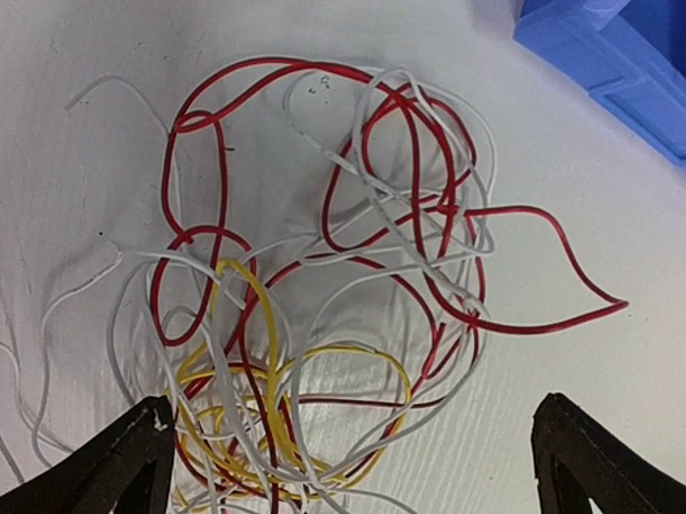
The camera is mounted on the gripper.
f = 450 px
Input: Is the blue bin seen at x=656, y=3 sitting left or right of the fingertips?
Options: right | left
Output: right
Input: Approach-axis distance from fingertips to the blue bin, please.
Options: 11.4 cm | 17.0 cm | 7.7 cm
Output: 17.0 cm
Input: From the wrist camera's point of view, how high or low is the blue bin relative to the gripper's aim?
Options: down 10.5 cm | up 10.5 cm
Output: up 10.5 cm
